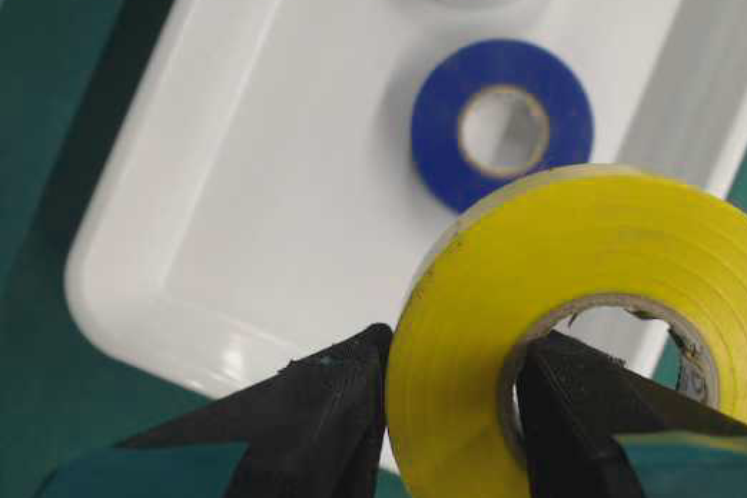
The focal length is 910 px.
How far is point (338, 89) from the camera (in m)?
0.39
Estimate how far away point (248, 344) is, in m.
0.39
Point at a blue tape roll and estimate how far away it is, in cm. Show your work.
Position in the image: (481, 65)
Endpoints: (412, 149), (578, 82)
Size in pixels = √((578 - 412)² + (149 - 82)²) = 179 px
Real size ≈ 7.3 cm
Distance = focal length × real size / size in pixels = 910 × 7.3 / 179 = 37.1 cm
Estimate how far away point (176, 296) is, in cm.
39.1
